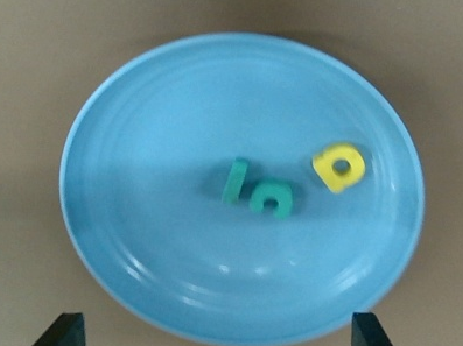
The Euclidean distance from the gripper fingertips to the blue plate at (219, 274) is 12.6 cm.
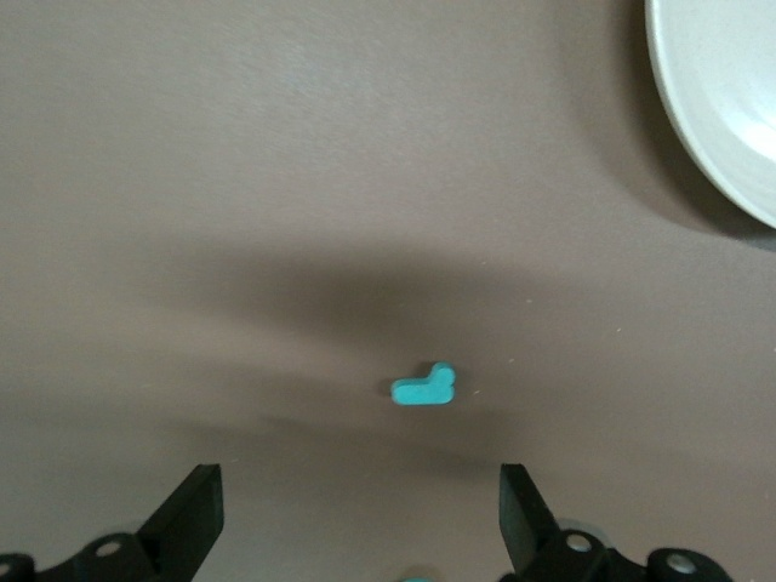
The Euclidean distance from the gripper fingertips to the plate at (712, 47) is 20.7 cm.
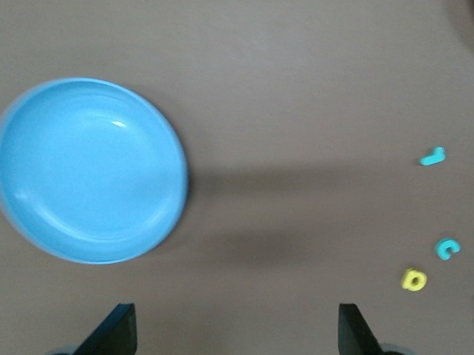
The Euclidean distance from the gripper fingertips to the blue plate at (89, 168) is 28.5 cm.
